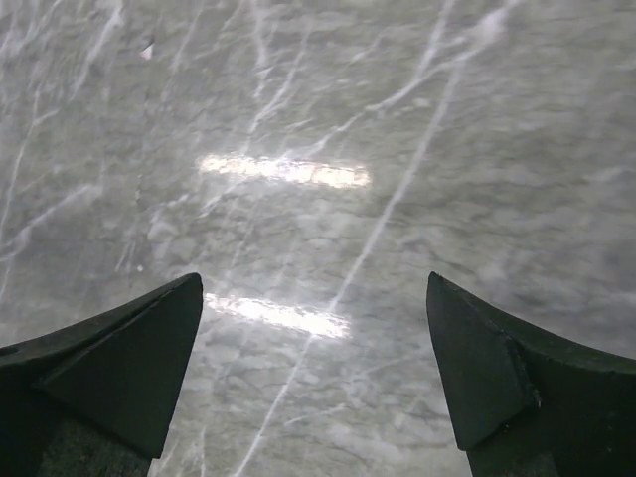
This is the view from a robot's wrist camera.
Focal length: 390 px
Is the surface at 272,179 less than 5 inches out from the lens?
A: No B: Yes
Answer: A
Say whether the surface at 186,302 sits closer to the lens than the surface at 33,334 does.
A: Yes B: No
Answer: A
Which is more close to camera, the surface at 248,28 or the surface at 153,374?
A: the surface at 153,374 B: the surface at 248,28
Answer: A
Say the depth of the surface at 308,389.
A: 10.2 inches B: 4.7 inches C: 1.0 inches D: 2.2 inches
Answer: A
